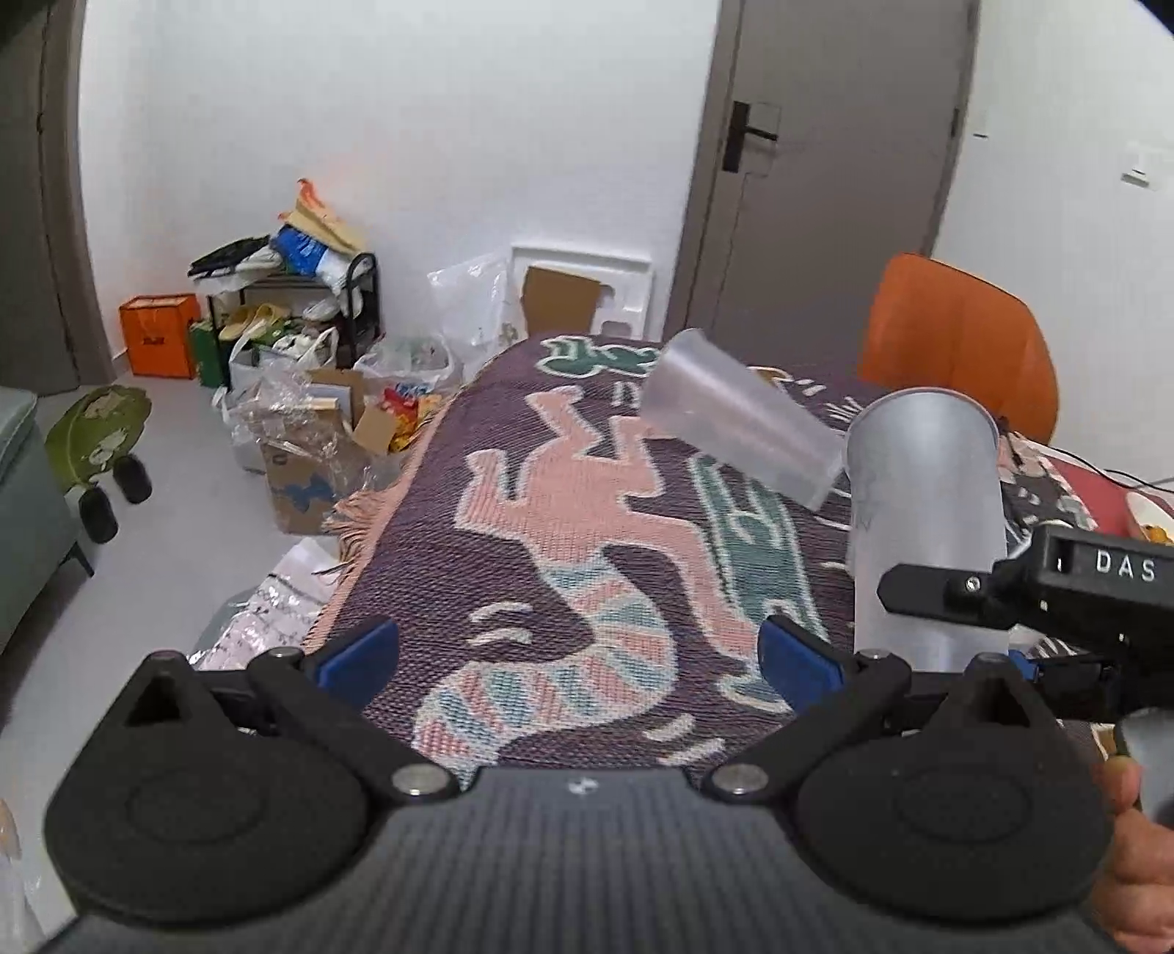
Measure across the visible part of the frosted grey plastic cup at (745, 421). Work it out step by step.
Actual span ≈ 6.5 cm
Endpoints: (722, 462), (768, 383)
Span in the image = √((768 − 722)² + (462 − 383)²) = 91 px
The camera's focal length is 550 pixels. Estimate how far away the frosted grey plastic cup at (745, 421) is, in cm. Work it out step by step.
Distance from the camera = focal length × actual span / span in the image = 550 × 6.5 / 91 = 39.3 cm
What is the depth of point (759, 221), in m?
1.466
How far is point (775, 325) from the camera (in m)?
1.662
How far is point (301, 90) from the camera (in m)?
1.235
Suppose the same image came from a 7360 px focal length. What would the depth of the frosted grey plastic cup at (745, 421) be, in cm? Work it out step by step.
Distance from the camera = focal length × actual span / span in the image = 7360 × 6.5 / 91 = 525.7 cm
